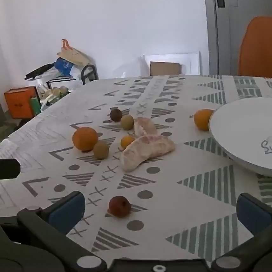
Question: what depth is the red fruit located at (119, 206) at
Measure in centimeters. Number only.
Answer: 25.8

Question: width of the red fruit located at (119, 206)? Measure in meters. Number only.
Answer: 0.027

